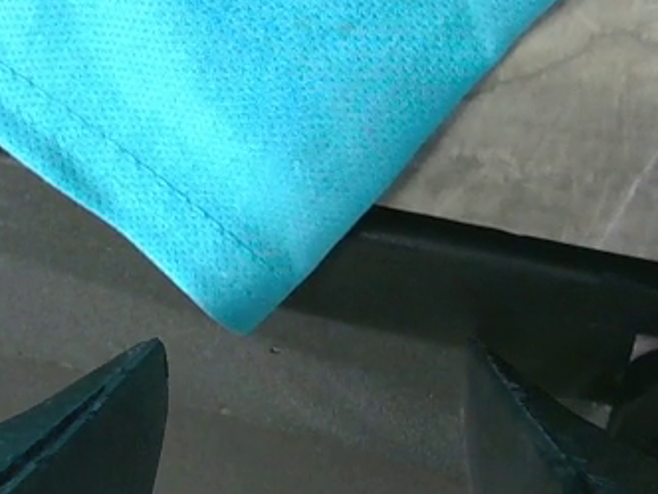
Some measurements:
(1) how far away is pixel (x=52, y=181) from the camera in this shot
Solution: 0.15 meters.
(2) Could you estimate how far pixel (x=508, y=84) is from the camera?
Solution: 0.11 meters.
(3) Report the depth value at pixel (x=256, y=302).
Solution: 0.15 meters.
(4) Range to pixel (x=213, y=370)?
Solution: 0.18 meters.
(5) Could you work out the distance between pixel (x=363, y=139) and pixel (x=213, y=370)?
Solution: 0.08 meters.
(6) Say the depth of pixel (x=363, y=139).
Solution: 0.13 meters.
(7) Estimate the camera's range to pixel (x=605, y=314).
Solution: 0.13 meters.
